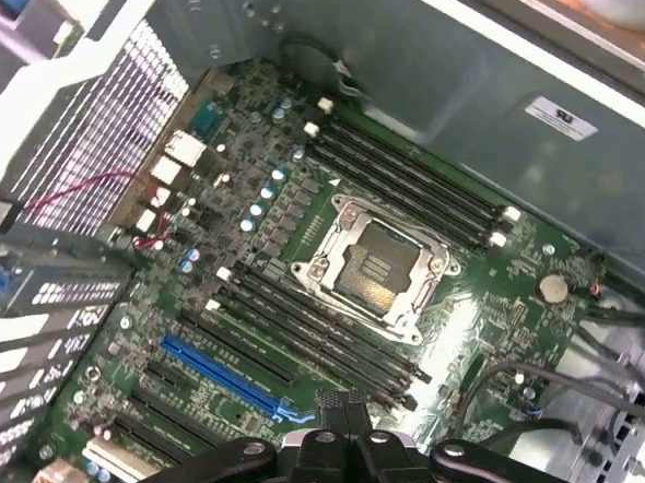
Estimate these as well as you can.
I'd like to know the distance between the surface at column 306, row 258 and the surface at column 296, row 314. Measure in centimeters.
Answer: 3.9 cm.
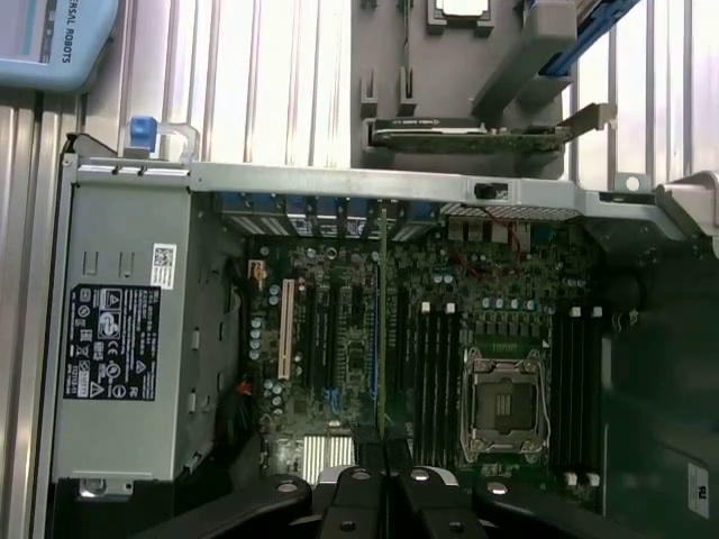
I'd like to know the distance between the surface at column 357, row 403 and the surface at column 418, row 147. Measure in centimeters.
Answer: 23.1 cm.
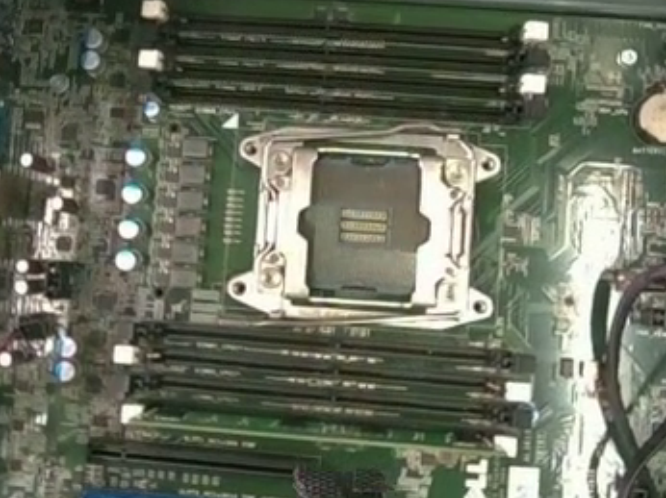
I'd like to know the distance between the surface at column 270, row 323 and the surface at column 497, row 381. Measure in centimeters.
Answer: 9.0 cm.
